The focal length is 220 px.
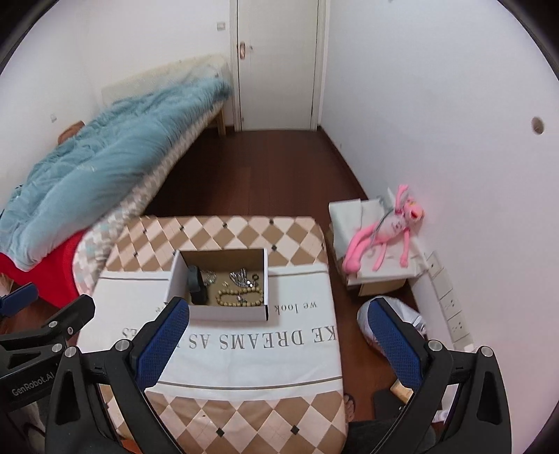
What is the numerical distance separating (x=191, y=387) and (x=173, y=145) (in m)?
1.043

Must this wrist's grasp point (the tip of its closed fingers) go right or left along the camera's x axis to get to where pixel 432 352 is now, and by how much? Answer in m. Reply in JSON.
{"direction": "right", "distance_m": 0.059}

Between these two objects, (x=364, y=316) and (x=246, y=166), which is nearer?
(x=364, y=316)

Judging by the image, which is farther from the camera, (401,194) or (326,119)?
(326,119)

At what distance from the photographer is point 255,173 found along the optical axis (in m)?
1.585

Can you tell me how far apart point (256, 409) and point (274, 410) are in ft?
0.093

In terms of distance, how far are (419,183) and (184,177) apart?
1578mm

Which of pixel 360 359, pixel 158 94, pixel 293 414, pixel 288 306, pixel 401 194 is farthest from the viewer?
pixel 158 94

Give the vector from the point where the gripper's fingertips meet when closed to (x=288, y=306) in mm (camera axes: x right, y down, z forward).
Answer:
(18, 97, 274)

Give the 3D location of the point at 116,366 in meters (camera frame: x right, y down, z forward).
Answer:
(-0.057, 0.045, 0.049)

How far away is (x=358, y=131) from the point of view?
49.71 inches

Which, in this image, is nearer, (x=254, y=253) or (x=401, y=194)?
(x=254, y=253)

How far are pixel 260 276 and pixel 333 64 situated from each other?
203.4 centimetres

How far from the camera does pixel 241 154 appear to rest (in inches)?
71.49

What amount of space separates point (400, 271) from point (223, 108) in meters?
2.268

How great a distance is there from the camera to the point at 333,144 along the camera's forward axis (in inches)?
72.30

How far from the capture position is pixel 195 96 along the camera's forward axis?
45.96 inches

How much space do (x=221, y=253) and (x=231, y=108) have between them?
219.0cm

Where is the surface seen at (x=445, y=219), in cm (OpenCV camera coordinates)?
(59.5, -6.5, 59.6)

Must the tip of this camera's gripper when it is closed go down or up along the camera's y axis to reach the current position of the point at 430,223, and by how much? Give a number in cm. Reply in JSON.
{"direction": "up", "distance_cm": 9.0}

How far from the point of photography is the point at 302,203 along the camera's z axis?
1344mm

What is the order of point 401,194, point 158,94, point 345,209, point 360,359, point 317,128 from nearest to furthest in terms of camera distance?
point 360,359, point 401,194, point 345,209, point 158,94, point 317,128

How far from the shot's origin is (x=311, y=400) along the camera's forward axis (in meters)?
0.278

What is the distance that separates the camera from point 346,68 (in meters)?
1.221

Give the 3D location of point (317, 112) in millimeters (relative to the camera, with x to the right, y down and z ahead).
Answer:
(443, -1410, 2107)

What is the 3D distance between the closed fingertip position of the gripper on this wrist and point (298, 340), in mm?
273

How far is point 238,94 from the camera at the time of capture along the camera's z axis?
6.246 ft
